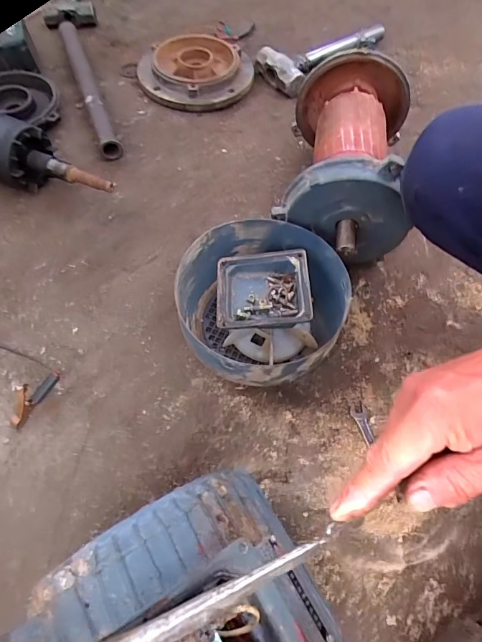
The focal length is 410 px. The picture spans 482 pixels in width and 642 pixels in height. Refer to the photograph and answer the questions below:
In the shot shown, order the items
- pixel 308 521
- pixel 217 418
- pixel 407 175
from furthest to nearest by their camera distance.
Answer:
pixel 217 418 > pixel 308 521 > pixel 407 175

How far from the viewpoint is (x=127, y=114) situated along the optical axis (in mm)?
824

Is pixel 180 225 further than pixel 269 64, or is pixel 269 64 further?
pixel 269 64

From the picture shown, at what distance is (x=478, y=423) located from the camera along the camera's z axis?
0.664 feet

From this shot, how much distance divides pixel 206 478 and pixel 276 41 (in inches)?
39.42

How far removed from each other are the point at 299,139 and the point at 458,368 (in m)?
0.651

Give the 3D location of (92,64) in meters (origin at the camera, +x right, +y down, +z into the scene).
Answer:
(-0.335, -0.578, 0.913)

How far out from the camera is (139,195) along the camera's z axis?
2.332ft

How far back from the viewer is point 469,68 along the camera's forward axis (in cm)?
83.9

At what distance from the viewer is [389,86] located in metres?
0.640

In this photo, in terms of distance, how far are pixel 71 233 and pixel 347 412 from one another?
0.514 metres

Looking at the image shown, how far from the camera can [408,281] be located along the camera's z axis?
2.042 feet

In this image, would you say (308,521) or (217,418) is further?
(217,418)

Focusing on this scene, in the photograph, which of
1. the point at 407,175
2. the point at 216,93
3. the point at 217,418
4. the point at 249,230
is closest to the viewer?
the point at 407,175

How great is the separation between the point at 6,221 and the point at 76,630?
0.619 m

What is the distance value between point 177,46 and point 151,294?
592 mm

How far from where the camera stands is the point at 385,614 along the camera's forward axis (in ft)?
1.413

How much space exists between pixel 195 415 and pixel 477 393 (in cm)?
37.4

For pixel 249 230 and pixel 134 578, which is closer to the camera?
pixel 134 578

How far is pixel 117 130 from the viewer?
797mm

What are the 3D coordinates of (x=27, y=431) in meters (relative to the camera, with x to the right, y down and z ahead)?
(-0.268, 0.139, 0.509)

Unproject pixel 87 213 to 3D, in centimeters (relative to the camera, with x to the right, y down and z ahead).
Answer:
(-26.0, -18.2, 68.5)

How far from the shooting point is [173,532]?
279mm
